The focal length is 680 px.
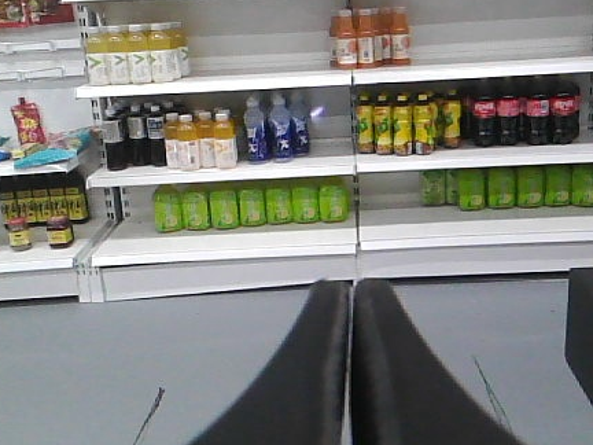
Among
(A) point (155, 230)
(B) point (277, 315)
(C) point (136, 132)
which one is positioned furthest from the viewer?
(A) point (155, 230)

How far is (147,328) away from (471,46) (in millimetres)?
1470

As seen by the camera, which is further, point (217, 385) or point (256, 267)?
point (256, 267)

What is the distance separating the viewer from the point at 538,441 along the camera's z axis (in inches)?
61.40

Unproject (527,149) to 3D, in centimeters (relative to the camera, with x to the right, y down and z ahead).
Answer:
(79.6, -25.1, 228.4)

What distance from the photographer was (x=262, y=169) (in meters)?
2.29

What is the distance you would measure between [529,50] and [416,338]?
2.52 meters

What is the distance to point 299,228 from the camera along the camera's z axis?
2455 mm

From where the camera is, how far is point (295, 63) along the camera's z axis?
2.45 metres

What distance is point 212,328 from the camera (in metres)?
2.16

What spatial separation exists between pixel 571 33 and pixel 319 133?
3.269 feet

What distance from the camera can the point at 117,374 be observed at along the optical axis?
1.97 m

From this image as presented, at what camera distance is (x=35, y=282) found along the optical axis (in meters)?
2.38

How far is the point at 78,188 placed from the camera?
2.61m

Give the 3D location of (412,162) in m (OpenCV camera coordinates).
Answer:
(0.386, -0.199, 2.246)

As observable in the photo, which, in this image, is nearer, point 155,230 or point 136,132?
point 136,132

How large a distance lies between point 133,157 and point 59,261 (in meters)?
0.42

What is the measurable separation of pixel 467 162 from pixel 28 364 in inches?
57.73

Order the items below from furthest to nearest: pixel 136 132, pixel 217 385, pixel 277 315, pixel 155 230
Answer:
pixel 155 230 → pixel 136 132 → pixel 277 315 → pixel 217 385

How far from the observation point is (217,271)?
7.697ft

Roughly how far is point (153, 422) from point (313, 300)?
1.75 m

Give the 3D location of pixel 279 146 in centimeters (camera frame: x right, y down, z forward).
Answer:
(-6.1, -26.0, 231.2)

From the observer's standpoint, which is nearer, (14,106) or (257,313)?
(257,313)
